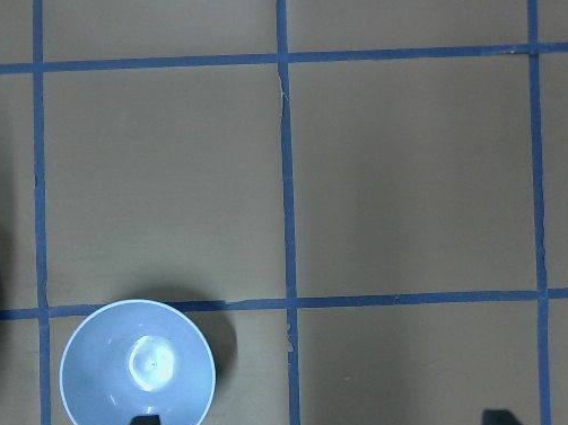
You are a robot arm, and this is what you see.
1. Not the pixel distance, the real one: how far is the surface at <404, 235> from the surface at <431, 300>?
Around 0.068 m.
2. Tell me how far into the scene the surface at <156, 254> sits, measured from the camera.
It's 0.505 m away.
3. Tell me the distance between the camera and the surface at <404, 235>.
Maybe 0.506 m.
